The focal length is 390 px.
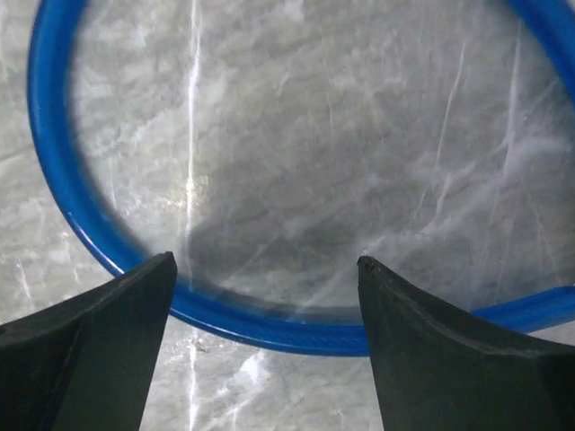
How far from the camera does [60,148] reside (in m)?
0.148

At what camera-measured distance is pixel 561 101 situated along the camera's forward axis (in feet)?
0.457

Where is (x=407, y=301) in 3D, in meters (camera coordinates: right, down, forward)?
(0.029, 0.021, 0.096)

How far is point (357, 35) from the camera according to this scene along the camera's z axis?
0.139 metres

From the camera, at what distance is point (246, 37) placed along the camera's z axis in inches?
5.56

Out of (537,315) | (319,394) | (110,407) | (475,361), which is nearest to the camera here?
(475,361)

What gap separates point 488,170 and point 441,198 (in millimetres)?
20

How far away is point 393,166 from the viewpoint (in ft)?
0.484

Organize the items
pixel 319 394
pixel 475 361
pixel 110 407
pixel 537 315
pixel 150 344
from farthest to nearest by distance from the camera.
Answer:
pixel 319 394, pixel 537 315, pixel 150 344, pixel 110 407, pixel 475 361

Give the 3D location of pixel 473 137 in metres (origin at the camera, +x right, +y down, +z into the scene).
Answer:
(0.068, -0.029, 0.144)

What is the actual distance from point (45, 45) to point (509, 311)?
0.197 metres

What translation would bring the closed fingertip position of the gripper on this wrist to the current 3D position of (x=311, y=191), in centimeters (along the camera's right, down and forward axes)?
(1.8, -2.7, 0.2)

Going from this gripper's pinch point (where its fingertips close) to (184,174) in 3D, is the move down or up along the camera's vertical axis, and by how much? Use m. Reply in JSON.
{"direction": "up", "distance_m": 0.034}

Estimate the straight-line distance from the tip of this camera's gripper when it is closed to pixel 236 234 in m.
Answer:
0.017

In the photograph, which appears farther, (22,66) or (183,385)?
(183,385)

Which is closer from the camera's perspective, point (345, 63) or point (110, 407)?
point (110, 407)

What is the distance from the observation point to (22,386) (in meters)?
0.062

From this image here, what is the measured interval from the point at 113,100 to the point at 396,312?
0.419 ft

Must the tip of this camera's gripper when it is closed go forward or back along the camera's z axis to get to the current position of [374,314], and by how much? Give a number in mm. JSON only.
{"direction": "back", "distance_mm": 26}

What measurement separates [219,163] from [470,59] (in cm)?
9.9

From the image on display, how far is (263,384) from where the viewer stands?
170 mm

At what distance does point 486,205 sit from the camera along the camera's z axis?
5.84 inches

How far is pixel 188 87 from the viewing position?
0.146 m

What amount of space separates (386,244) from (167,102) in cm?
10.1

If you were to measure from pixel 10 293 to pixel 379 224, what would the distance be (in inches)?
6.41

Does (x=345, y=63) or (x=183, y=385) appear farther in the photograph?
(x=183, y=385)

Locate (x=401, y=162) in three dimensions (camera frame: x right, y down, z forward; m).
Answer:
(0.043, -0.020, 0.147)
